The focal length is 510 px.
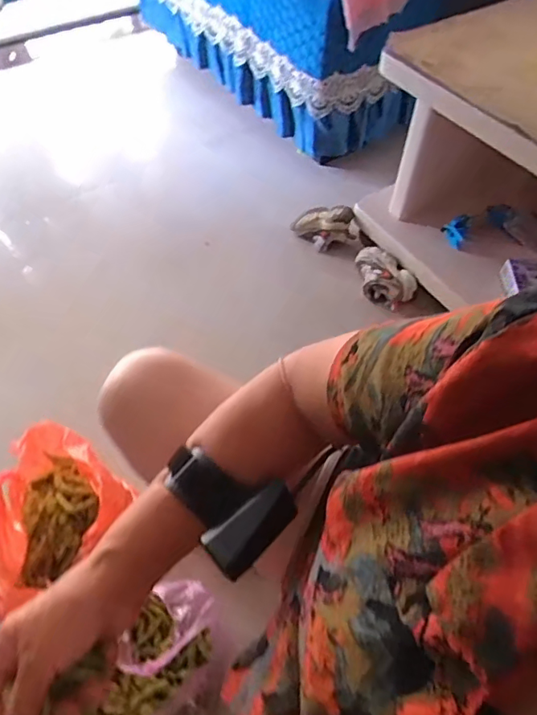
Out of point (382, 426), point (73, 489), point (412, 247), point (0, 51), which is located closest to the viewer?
point (382, 426)

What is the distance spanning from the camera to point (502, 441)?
21.2cm

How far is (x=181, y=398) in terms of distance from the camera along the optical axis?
0.514 m

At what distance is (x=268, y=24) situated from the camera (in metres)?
1.196

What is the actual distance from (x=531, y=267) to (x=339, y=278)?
38.1 centimetres

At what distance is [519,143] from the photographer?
69.4 cm

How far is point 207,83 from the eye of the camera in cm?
163.5

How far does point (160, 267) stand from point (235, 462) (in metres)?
0.989

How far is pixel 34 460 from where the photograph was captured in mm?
794

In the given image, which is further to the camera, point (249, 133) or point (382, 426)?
point (249, 133)

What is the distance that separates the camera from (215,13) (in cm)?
133.2

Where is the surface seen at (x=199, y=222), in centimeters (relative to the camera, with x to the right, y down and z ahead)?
(-21.6, -42.5, 159.6)

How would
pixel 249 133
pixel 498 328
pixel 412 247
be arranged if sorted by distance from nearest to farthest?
pixel 498 328
pixel 412 247
pixel 249 133

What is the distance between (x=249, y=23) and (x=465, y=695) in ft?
4.661

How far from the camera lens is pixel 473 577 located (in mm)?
202

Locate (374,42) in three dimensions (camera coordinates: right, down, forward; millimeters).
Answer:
(230, -684, 1107)

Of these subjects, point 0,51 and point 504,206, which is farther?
point 0,51

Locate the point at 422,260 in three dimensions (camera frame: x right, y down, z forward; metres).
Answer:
(0.311, -0.196, 1.028)

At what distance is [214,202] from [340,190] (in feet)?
1.251

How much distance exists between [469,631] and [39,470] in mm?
763

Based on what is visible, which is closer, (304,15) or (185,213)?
(304,15)

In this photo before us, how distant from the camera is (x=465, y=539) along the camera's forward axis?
216 millimetres

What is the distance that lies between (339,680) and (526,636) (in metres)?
0.100
